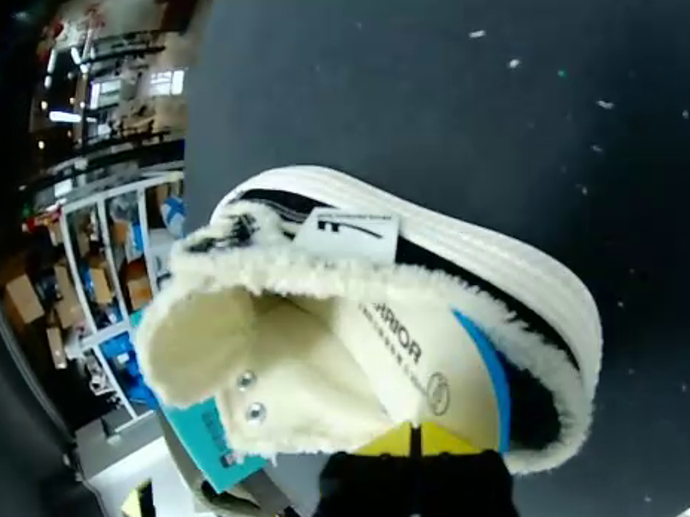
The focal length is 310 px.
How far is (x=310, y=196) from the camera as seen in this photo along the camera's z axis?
0.152 meters

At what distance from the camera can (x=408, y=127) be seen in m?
0.139

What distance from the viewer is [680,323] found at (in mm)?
60

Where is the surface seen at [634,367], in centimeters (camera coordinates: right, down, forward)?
(11.0, 3.9, 7.6)

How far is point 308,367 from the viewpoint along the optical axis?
0.141 metres

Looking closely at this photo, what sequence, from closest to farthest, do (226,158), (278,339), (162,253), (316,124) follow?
(278,339)
(316,124)
(226,158)
(162,253)

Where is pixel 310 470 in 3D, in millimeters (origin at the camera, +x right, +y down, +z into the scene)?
(-66, 298, 375)

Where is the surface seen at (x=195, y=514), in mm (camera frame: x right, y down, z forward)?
(-1823, 2555, 2216)

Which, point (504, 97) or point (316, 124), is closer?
point (504, 97)

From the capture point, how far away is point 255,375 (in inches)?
5.60

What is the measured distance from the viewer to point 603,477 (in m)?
0.084

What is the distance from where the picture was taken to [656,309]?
0.223ft

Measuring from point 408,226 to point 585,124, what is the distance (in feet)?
0.257

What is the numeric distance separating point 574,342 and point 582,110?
8.3cm

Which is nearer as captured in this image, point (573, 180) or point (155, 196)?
point (573, 180)

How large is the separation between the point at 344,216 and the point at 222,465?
23.69 inches

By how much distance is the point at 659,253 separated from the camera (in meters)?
0.066

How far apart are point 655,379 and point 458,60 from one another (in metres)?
0.158

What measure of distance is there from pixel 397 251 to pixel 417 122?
70 millimetres

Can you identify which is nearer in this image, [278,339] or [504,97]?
[504,97]

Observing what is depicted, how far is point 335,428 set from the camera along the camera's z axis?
4.77 inches

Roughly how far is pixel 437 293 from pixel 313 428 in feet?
0.285

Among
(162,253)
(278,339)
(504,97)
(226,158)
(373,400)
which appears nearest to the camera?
(504,97)
